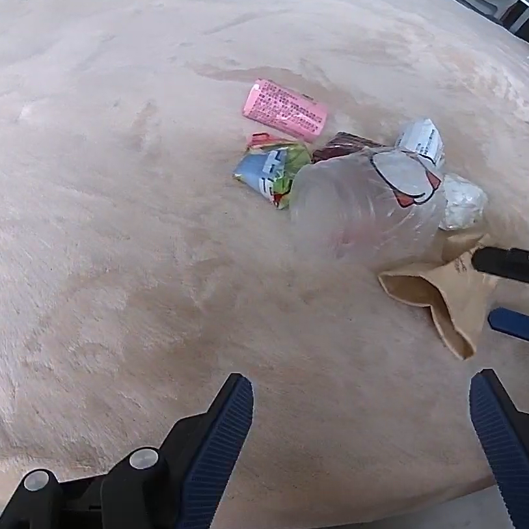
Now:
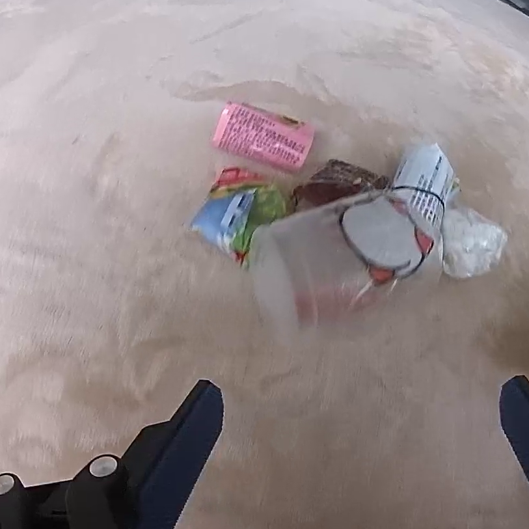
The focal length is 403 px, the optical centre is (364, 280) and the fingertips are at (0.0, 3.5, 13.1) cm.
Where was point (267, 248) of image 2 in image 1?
[312, 181]
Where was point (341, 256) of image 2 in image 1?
[374, 184]
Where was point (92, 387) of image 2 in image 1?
[154, 298]
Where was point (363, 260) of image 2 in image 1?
[391, 188]
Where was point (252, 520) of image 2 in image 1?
[300, 410]
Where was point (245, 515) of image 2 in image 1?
[294, 406]
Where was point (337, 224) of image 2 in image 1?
[369, 162]
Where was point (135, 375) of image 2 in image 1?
[194, 288]
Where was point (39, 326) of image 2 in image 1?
[98, 249]
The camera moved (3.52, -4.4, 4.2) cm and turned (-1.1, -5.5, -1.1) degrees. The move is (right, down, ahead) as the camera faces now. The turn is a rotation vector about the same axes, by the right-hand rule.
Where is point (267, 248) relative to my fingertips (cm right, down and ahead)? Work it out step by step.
In image 1: (312, 181)
Lens distortion: small
Without the rotation = (312, 181) rotated by (1.1, 5.5, 1.1) degrees = (353, 173)
Shift in x = 353 − 267 = 86 px
Pixels from centre = 353 − 364 = -11 px
Depth = (focal length × move right − pixels from centre × move ahead) / shift = (403 × 3.52 − (-11) × 4.2) / 86 = (1418.56 − (-46.2)) / 86 = 1464.76 / 86 = 17.0 cm
Right of the camera = (x − centre x) × depth / focal length = (267 − 364) × 17.0 / 403 = -4.1 cm
Down from the camera = (y − centre y) × depth / focal length = (248 − 280) × 17.0 / 403 = -1.3 cm
From the fingertips = (right, down, depth) − fingertips = (-4.1, -1.3, 17.0) − (0.0, 3.5, 13.1) = (-4.1, -4.8, 3.9) cm
Between the fingers? no
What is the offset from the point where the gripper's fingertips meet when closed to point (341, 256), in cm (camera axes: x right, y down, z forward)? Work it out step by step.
In image 1: (374, 184)
Lens distortion: small
Without the rotation = (374, 184) rotated by (1.1, 5.5, 1.1) degrees = (415, 176)
Shift in y = 176 − 256 = -80 px
Pixels from centre = 176 − 280 = -104 px
Depth = (focal length × move down − pixels from centre × move ahead) / shift = (403 × (-4.4) − (-104) × 4.2) / (-80) = (-1773.2 − (-436.8)) / (-80) = -1336.4 / (-80) = 16.7 cm
Right of the camera = (x − centre x) × depth / focal length = (341 − 364) × 16.7 / 403 = -1.0 cm
Down from the camera = (y − centre y) × depth / focal length = (256 − 280) × 16.7 / 403 = -1.0 cm
From the fingertips = (right, down, depth) − fingertips = (-1.0, -1.0, 16.7) − (0.0, 3.5, 13.1) = (-1.0, -4.5, 3.6) cm
Between the fingers? no
